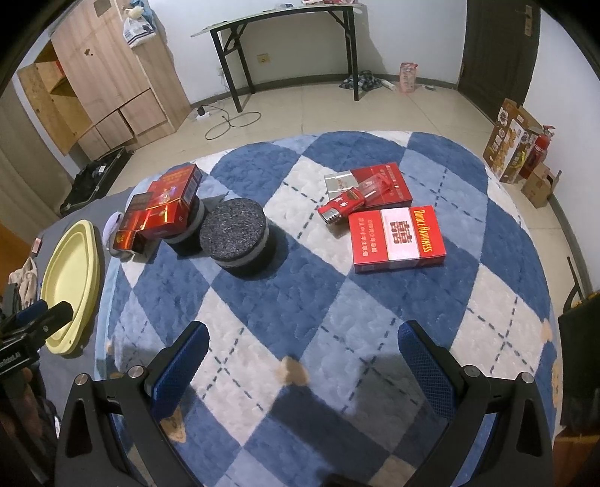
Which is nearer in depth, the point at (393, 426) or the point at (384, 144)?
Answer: The point at (393, 426)
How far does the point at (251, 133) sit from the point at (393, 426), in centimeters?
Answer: 157.2 cm
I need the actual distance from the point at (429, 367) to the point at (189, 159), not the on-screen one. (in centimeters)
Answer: 160.4 cm
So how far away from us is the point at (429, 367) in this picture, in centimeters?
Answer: 7.6 cm
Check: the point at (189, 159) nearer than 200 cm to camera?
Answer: Yes
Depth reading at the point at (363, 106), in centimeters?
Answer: 135.7 cm
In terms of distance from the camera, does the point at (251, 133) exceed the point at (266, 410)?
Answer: Yes
